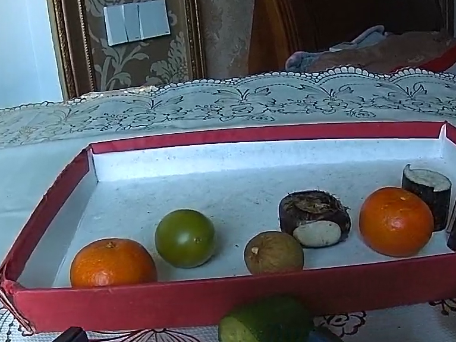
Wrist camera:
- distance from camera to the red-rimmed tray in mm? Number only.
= 356
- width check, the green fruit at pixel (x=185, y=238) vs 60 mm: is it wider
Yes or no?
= no
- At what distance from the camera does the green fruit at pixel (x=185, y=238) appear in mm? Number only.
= 237
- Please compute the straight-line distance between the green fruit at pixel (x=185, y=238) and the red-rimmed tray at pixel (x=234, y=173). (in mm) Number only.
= 134
